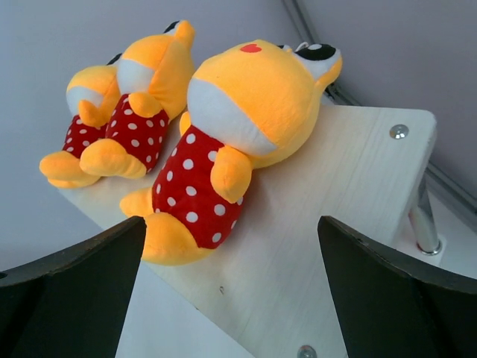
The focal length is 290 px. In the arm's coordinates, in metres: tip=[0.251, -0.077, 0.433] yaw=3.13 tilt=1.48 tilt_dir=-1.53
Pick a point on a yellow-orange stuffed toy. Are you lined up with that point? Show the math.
Yellow-orange stuffed toy: pixel (254, 95)
Where the gripper would land if lowered vertically: (293, 262)
Gap right in the picture ≈ 0.020 m (measured parallel to the ground, though from here the point appears left of the landing spot)
Gap up in the picture ≈ 0.080 m
Picture right, in the arm's axes = (cos(yaw), sin(yaw)) = (cos(3.13), sin(3.13)) = (-1.000, 0.012)
Picture up, in the arm's axes = (-sin(yaw), cos(yaw)) = (-0.012, -1.000)
Move = gap right × picture right + gap up × picture up = 0.020 × (-1.000, 0.012) + 0.080 × (-0.012, -1.000) = (-0.021, -0.080) m
Target = tip + move = (0.251, -0.077) + (-0.021, -0.080) = (0.230, -0.157) m
Distance to move = √((-0.021)² + (-0.080)²) = 0.083 m
Lined up (within 0.02 m)? 0.083 ≥ 0.02, so no
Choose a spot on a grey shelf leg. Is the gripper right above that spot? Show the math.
Grey shelf leg: pixel (421, 218)
Where the gripper would land if lowered vertically: (293, 262)
Gap right in the picture ≈ 0.091 m
Gap up in the picture ≈ 0.086 m
Picture right, in the arm's axes = (cos(yaw), sin(yaw)) = (cos(3.13), sin(3.13)) = (-1.000, 0.012)
Picture up, in the arm's axes = (-sin(yaw), cos(yaw)) = (-0.012, -1.000)
Move = gap right × picture right + gap up × picture up = 0.091 × (-1.000, 0.012) + 0.086 × (-0.012, -1.000) = (-0.092, -0.085) m
Target = tip + move = (0.251, -0.077) + (-0.092, -0.085) = (0.159, -0.162) m
Distance to move = √((-0.092)² + (-0.085)²) = 0.125 m
Lined up (within 0.02 m)? 0.125 ≥ 0.02, so no
